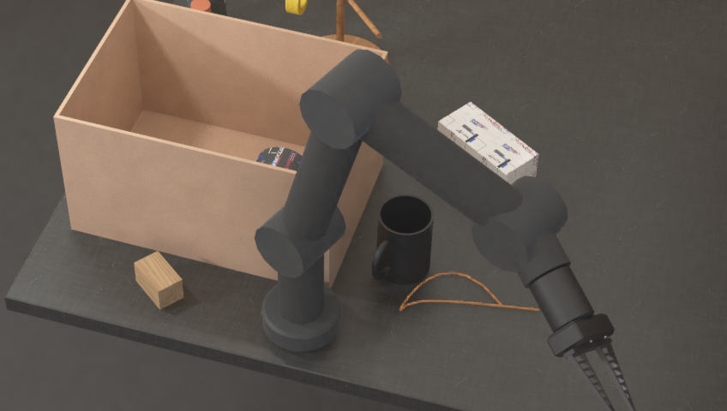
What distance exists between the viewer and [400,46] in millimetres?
2646

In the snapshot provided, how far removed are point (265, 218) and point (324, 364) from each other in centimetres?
20.7

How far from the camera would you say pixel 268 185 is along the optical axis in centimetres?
217.9

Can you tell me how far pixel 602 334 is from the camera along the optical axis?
1.944 m

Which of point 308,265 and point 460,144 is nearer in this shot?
point 308,265

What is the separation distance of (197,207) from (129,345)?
3.332ft

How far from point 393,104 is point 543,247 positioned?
245 millimetres

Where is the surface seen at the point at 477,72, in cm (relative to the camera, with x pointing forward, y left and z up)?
(261.0, -17.7, 20.6)

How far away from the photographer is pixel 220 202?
2232mm

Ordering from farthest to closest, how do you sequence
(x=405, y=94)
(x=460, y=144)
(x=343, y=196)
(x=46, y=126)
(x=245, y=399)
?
(x=46, y=126)
(x=245, y=399)
(x=405, y=94)
(x=460, y=144)
(x=343, y=196)

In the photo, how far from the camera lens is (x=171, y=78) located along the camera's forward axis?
246.8cm

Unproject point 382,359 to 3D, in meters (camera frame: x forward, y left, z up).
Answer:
(2.225, -0.025, -0.203)

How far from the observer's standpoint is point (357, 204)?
7.704 feet

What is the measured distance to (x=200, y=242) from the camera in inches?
90.77

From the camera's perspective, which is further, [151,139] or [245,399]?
[245,399]

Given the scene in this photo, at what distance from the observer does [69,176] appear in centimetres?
228.9

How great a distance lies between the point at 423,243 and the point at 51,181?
4.707 ft
